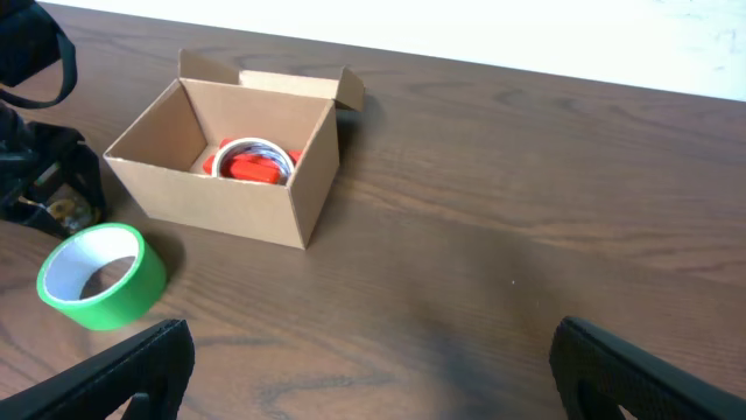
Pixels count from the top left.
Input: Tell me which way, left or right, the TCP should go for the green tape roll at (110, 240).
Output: left
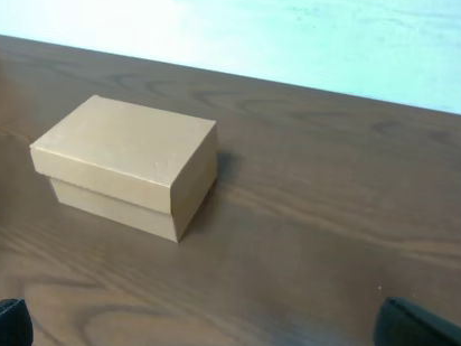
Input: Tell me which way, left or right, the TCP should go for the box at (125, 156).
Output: left
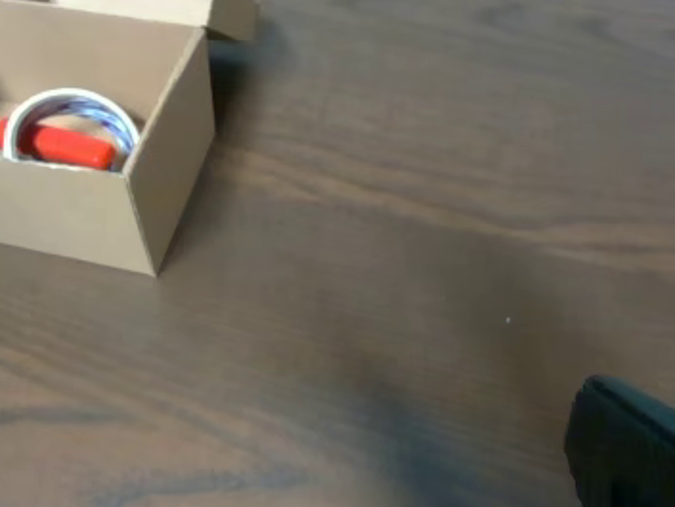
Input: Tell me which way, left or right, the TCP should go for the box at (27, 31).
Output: left
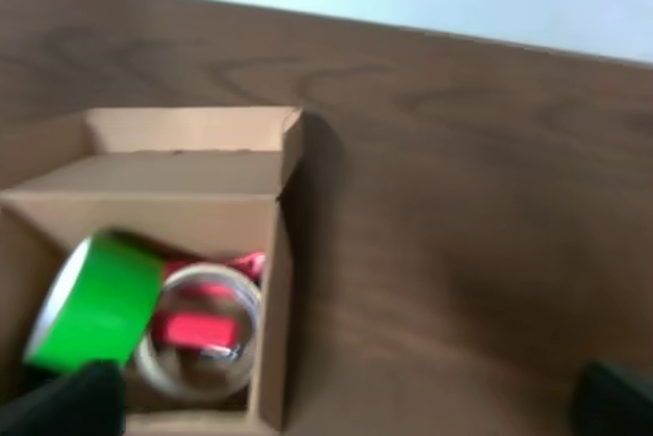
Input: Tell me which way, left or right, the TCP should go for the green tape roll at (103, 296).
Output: left
